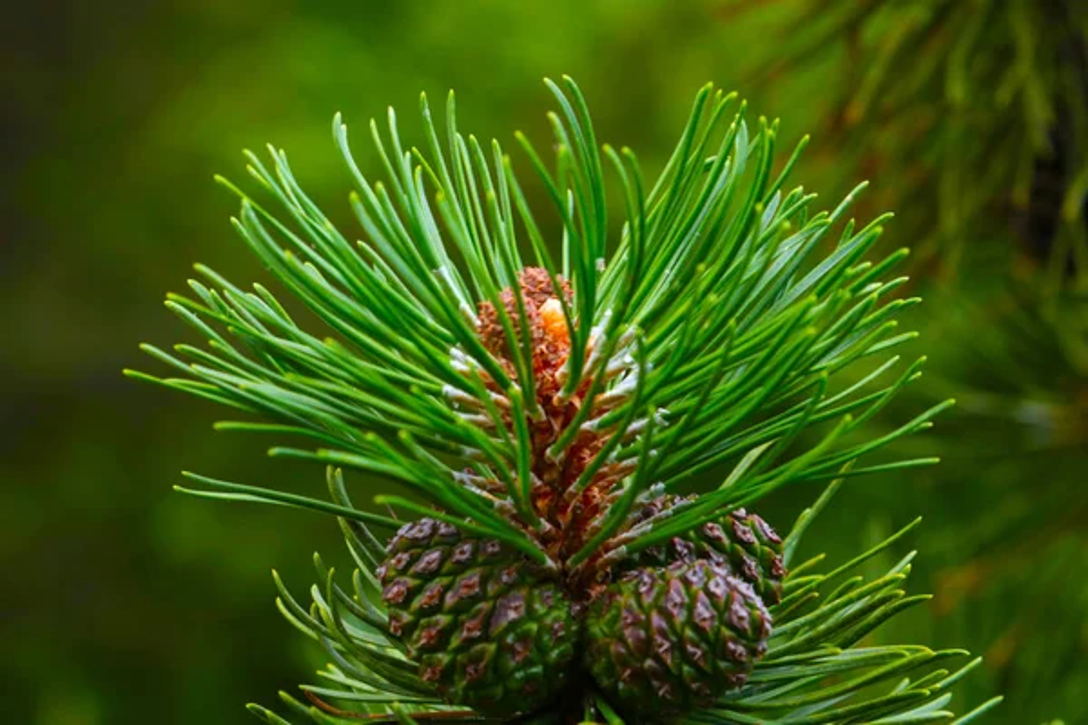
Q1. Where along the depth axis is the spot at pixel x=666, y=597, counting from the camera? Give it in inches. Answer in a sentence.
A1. I'd say 11.4 inches.

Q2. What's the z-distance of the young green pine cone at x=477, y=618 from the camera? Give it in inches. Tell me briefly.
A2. Roughly 11.6 inches from the viewpoint.

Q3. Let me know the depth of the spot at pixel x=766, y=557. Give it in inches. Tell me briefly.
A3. Approximately 12.1 inches.

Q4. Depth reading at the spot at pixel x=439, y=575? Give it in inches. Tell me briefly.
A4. 11.7 inches.

